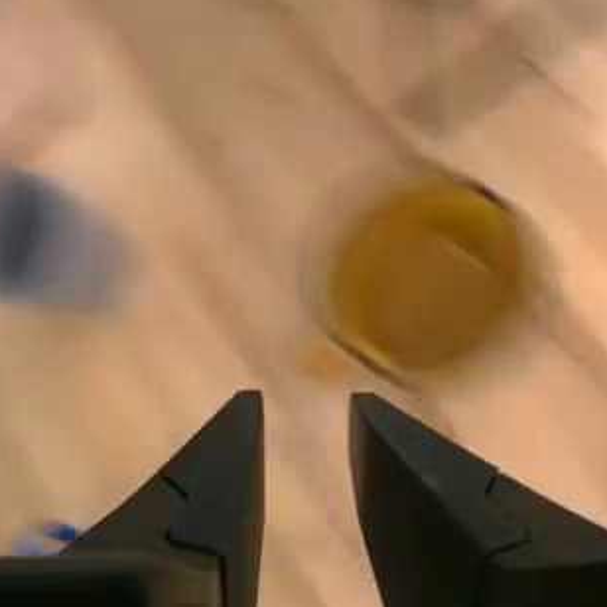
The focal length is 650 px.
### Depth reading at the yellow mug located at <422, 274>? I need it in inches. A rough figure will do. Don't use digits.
Sixteen inches

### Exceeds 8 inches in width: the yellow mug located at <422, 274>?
No

